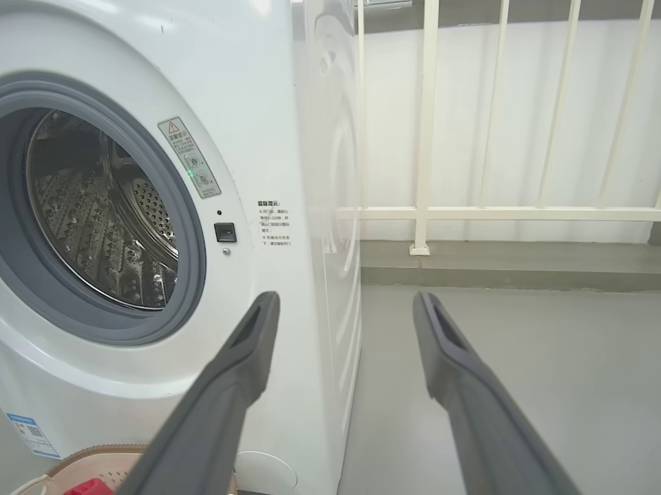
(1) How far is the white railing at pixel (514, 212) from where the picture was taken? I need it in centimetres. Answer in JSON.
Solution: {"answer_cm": 120.0}
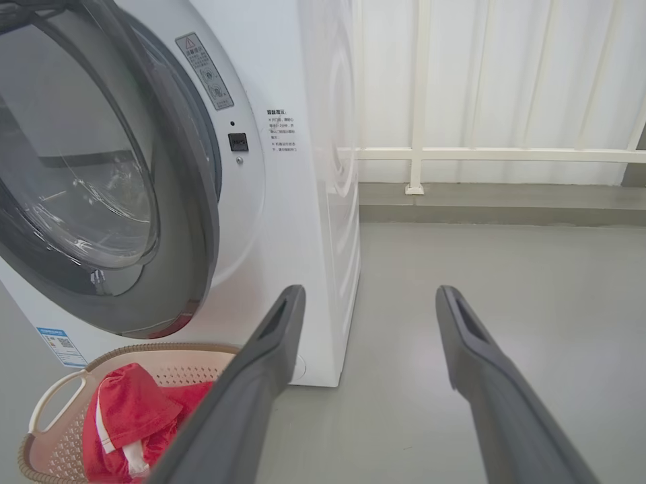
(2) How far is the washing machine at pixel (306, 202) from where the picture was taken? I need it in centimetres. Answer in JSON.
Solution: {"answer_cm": 43.9}
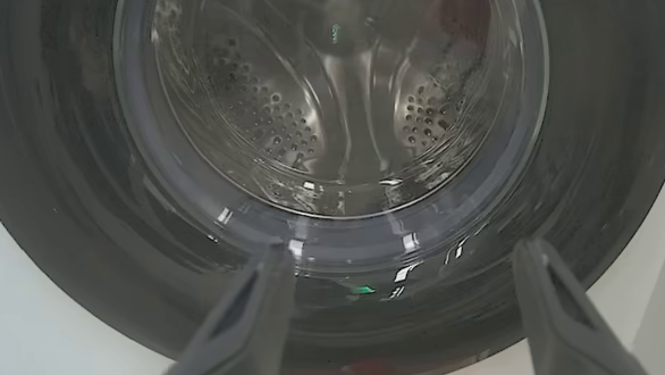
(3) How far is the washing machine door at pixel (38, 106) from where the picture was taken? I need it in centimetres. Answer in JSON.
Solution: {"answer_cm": 38.9}
